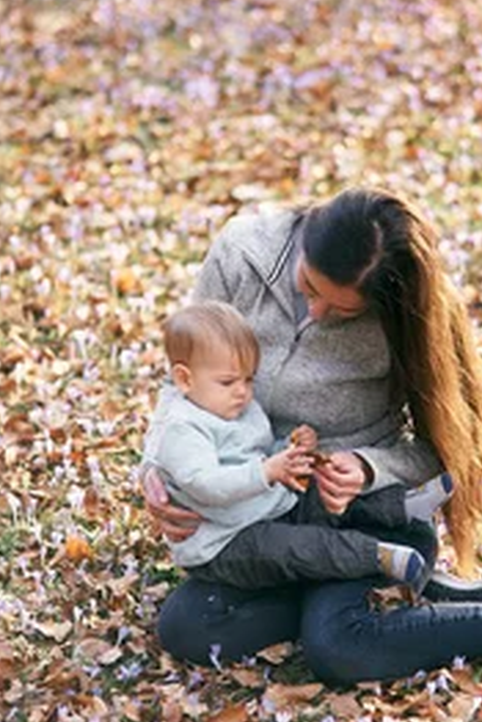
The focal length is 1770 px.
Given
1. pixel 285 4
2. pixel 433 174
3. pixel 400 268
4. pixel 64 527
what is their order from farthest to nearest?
pixel 285 4, pixel 433 174, pixel 64 527, pixel 400 268

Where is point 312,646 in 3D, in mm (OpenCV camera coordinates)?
(253, 1008, 6277)

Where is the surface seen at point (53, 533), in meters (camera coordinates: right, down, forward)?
(-0.77, 0.70, 7.30)

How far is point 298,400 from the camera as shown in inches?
257

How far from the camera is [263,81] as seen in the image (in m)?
12.7

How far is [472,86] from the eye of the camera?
12.4 m

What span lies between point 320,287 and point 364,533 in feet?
3.12

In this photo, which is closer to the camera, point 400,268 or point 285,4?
point 400,268

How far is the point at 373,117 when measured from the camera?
1195cm

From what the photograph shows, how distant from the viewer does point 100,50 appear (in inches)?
525

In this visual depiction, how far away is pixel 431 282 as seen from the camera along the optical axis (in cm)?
614

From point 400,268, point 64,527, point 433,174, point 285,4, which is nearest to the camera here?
point 400,268

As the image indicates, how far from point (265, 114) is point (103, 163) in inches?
53.6

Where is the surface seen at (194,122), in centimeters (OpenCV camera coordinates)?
(-32, -161, 1202)

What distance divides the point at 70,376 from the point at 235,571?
8.38 feet

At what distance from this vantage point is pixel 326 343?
21.4 ft

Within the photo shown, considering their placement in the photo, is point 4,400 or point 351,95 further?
point 351,95

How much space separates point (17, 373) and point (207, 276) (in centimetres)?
225

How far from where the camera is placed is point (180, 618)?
6436mm

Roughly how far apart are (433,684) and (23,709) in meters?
1.44

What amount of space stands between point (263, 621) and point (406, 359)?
1.08 metres

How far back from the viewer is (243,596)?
254 inches
